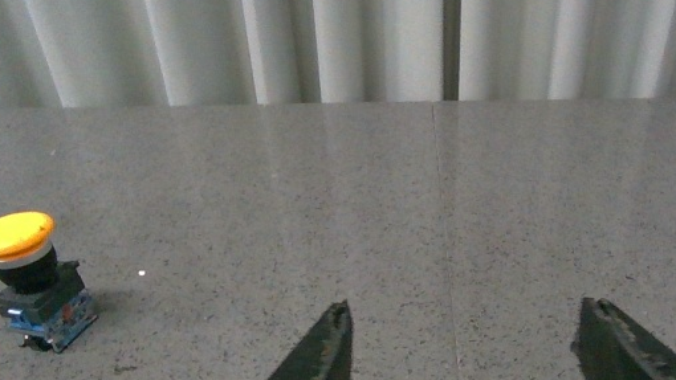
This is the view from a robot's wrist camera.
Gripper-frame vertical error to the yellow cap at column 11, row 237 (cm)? down: 8 centimeters
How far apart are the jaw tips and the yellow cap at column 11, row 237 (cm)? 27 centimeters
